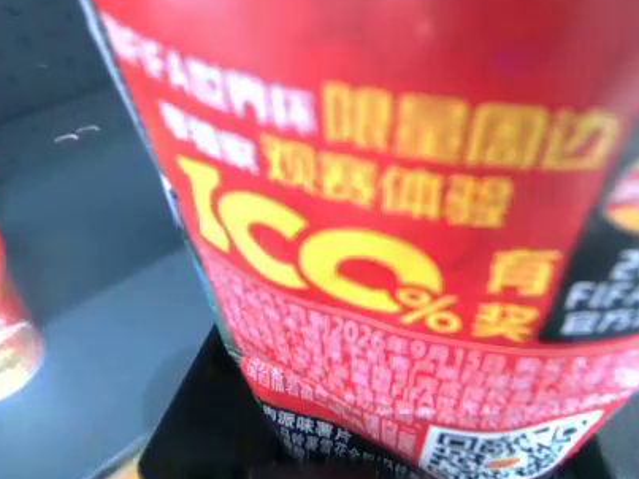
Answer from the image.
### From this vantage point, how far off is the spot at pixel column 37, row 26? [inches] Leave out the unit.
15.2

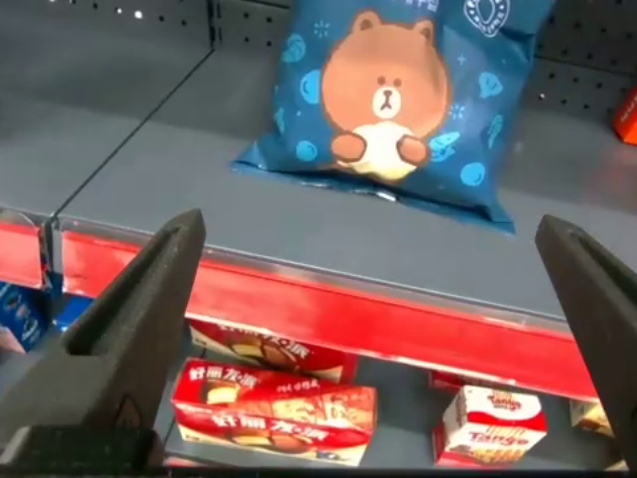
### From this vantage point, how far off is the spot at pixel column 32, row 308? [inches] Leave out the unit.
24.7

